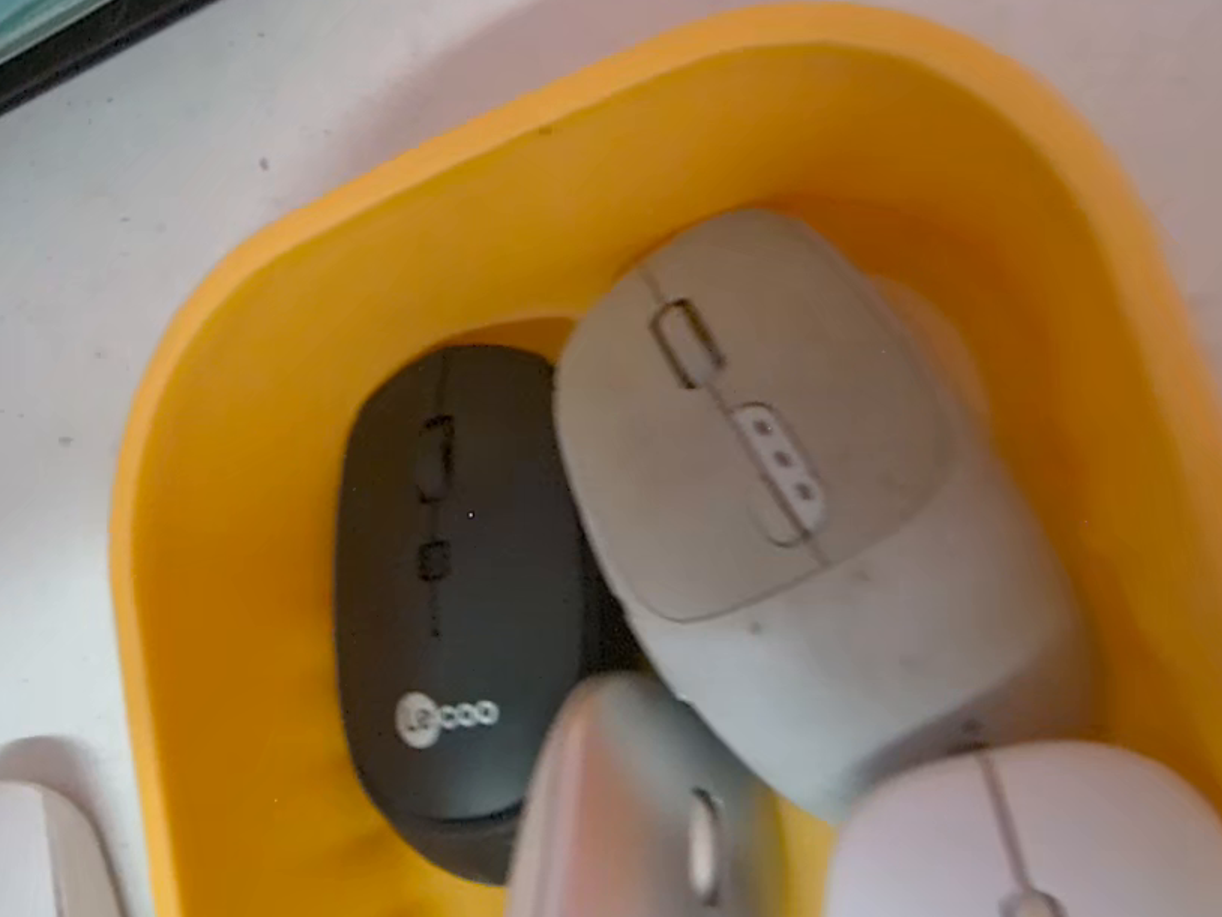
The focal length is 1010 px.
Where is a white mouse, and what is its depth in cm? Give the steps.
Pixel: (815, 533)
Edge pixels: (635, 634), (977, 426)
Span in the image = sqrt((977 - 635)**2 + (634 - 426)**2) = 400 px
True span ~ 6.5 cm
Depth = focal length * true span / span in the image = 1010 * 6.5 / 400 = 16.4 cm
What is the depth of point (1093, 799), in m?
0.140
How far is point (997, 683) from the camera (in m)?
0.159
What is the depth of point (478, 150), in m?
0.159
